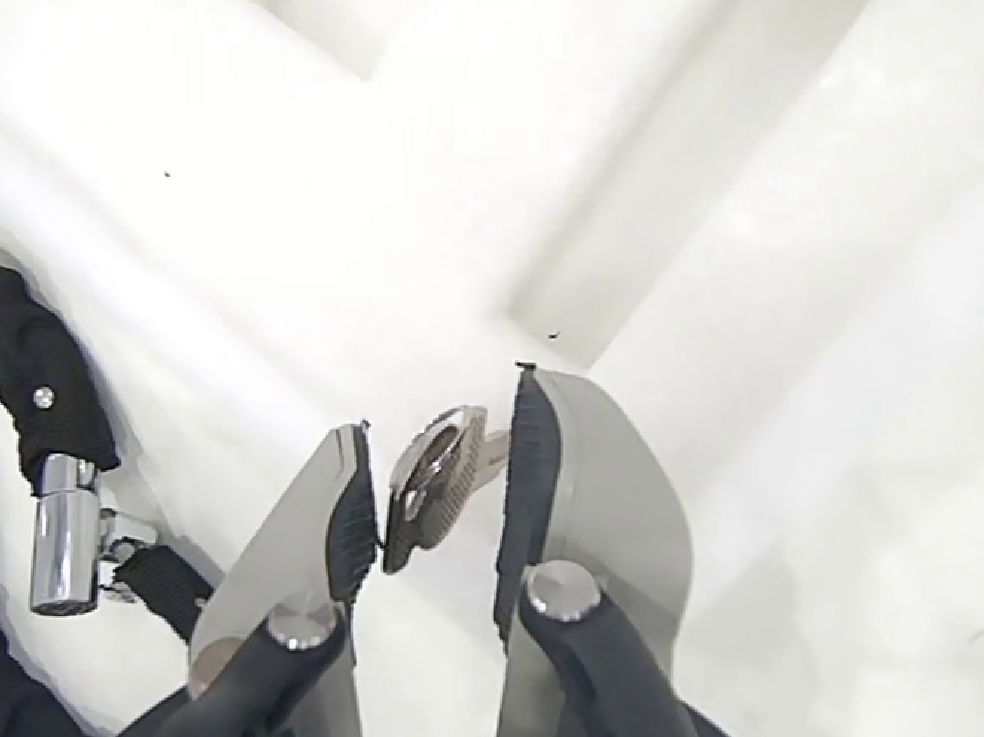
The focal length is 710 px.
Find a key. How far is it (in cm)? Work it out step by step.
Location: (432, 481)
Edges: (398, 460), (461, 512)
Size in pixels = √((461 - 398)² + (512 - 460)²) = 82 px
True size ≈ 1.4 cm
Depth = focal length · true size / size in pixels = 710 · 1.4 / 82 = 12.1 cm
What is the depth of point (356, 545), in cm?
10.8
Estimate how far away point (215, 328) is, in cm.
16.5
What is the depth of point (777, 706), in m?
0.176
